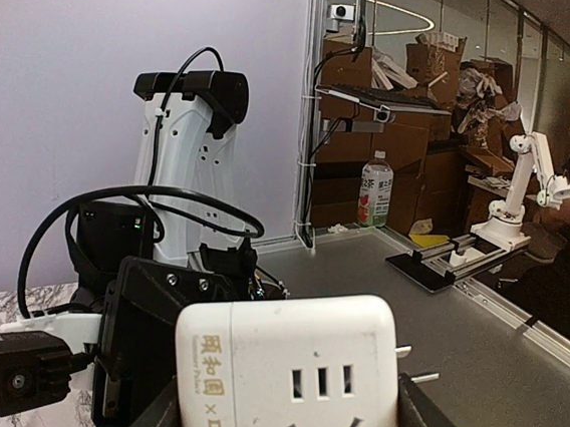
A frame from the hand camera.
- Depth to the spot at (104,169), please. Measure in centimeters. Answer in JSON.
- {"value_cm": 62.5}
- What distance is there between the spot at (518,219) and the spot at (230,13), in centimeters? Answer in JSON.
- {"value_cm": 91.9}
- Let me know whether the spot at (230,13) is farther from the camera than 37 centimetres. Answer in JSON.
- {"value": true}
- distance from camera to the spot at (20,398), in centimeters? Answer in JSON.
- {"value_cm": 10.8}
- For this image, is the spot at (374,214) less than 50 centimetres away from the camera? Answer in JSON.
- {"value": false}
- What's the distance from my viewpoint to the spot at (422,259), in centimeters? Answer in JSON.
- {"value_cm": 77.4}
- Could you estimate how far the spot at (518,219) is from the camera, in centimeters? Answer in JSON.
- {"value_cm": 81.7}
